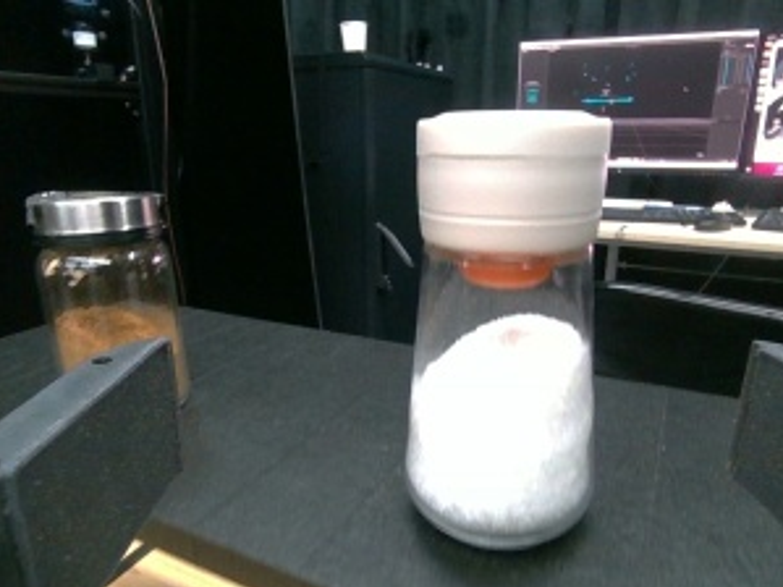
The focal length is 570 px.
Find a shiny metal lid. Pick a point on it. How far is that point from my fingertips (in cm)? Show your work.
Where the fingertips would meet: at (447, 347), depth ≈ 11.2 cm
Shiny metal lid: at (61, 213), depth ≈ 25.5 cm
Ahead = object depth − fingertip depth = 25.5 − 11.2 = 14.3 cm
Right of the fingertips ≈ -16.2 cm
Down from the fingertips ≈ -5.2 cm
Total distance = √(ahead² + right² + down²) = √(14.3² + (-16.2)² + (-5.2)²) = 22.2 cm
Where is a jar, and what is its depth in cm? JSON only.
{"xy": [103, 258], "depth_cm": 26.2}
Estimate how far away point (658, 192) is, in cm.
179.8
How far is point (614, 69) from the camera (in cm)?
172.8
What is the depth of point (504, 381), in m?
0.181
